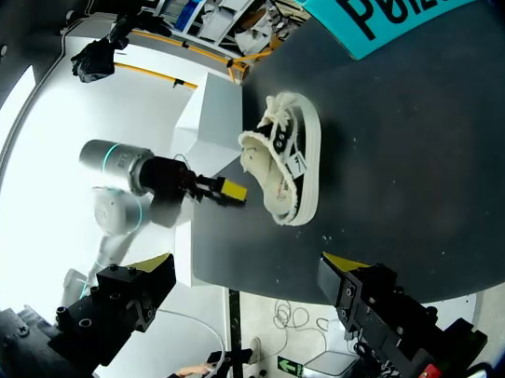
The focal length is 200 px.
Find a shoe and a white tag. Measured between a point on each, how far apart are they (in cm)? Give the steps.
Shoe: pixel (280, 151), depth ≈ 29.9 cm
White tag: pixel (295, 162), depth ≈ 30.2 cm
Difference across the image ≈ 2.9 cm
Depth difference = 30.2 - 29.9 = 0.3 cm
Distance = √(difference across the image² + depth difference²) = √(2.9² + 0.3²) = 2.9 cm
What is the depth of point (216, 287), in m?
1.674
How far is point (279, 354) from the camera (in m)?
1.137
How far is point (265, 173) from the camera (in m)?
0.344
